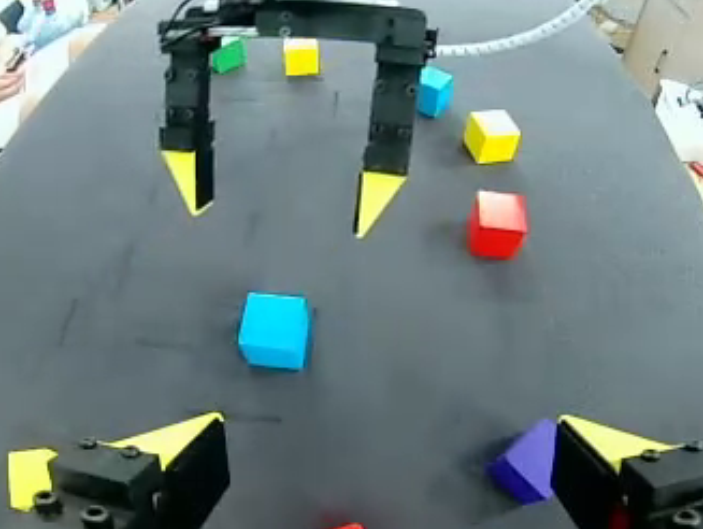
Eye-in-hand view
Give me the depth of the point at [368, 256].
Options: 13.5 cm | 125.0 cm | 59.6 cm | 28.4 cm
28.4 cm
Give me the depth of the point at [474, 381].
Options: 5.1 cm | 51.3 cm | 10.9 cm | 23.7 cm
23.7 cm
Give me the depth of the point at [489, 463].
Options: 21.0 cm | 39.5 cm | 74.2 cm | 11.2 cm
21.0 cm
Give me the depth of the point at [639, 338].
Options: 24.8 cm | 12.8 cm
24.8 cm
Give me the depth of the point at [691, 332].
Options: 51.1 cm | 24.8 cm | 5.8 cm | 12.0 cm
24.8 cm
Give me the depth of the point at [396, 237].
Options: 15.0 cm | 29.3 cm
29.3 cm
